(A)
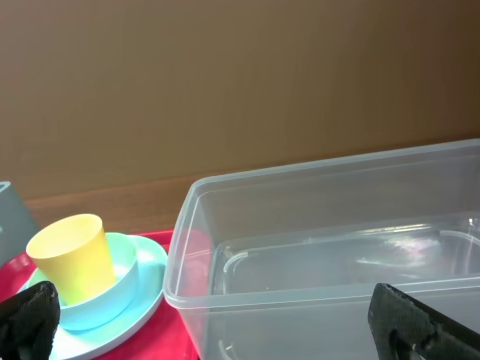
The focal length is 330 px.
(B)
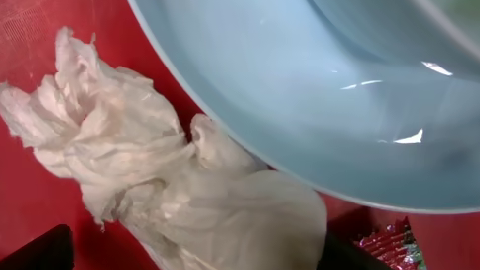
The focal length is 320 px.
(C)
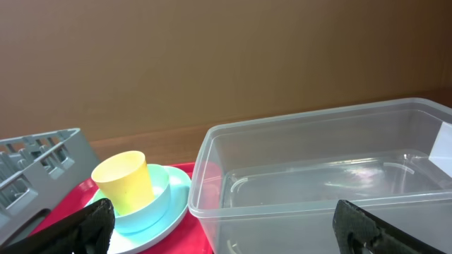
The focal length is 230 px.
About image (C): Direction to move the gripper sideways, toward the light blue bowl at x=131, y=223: left.
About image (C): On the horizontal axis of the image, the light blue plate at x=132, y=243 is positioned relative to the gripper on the left.
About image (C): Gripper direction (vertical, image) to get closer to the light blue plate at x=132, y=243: down.
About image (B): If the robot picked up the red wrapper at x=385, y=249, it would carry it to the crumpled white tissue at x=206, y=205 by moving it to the left in the frame.
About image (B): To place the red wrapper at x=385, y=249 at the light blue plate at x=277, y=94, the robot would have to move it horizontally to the left in the image.
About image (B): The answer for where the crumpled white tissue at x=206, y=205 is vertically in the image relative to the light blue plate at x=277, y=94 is down.
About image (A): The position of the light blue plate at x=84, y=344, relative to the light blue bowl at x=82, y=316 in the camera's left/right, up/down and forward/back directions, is 2 mm right, 27 mm down and 1 mm back.
